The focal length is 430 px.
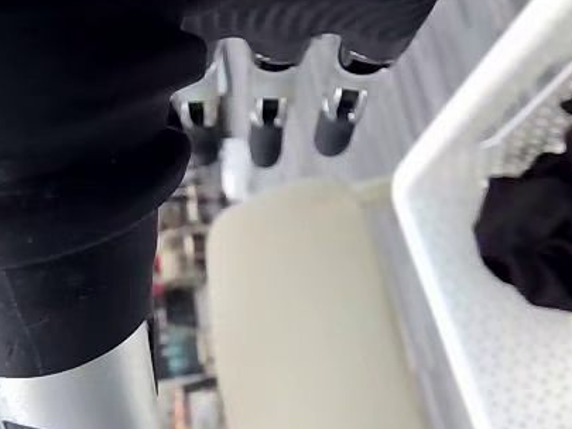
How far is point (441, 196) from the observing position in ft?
1.399

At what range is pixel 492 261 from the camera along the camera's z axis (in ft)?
1.306

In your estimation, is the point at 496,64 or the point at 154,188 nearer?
the point at 154,188

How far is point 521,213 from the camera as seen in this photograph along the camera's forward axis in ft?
1.178

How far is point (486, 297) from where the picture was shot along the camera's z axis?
39.9 cm

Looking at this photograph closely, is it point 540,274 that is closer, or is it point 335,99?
point 335,99

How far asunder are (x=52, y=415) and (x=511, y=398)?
0.398 metres

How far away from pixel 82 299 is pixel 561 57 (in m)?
0.383

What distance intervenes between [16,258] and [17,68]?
2.3cm

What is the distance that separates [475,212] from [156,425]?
1.295 feet

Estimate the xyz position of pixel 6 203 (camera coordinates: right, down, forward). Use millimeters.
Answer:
(-33, -1, 48)

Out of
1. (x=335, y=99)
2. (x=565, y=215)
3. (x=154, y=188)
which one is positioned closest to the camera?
(x=154, y=188)

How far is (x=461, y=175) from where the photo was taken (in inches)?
16.84

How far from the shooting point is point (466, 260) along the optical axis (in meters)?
0.408

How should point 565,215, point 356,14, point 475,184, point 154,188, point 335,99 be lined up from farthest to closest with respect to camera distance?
point 475,184
point 565,215
point 335,99
point 356,14
point 154,188

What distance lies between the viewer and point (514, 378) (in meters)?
0.378

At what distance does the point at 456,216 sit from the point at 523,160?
75 millimetres

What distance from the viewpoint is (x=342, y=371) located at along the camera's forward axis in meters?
0.462

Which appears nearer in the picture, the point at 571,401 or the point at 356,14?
the point at 356,14

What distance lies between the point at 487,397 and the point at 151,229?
0.389 metres

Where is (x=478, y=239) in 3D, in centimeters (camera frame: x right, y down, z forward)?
(17.3, 2.2, 40.2)

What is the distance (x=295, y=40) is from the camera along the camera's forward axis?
0.318ft

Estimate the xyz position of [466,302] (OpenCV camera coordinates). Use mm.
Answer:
(161, 79, 399)
